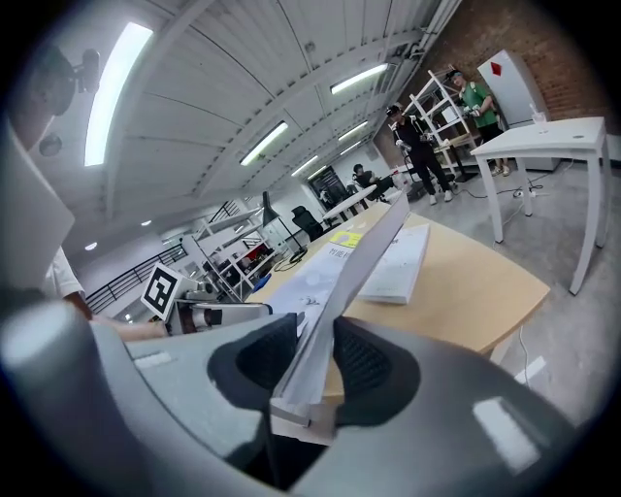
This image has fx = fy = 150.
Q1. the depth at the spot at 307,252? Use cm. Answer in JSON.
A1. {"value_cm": 95.5}

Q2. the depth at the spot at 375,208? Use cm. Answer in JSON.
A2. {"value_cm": 85.9}

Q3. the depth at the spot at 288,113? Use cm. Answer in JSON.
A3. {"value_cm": 234.1}

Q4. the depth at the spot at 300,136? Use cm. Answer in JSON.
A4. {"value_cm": 352.2}

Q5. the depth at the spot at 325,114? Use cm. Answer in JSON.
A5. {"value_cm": 304.5}

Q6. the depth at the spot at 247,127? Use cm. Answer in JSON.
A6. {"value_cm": 201.1}

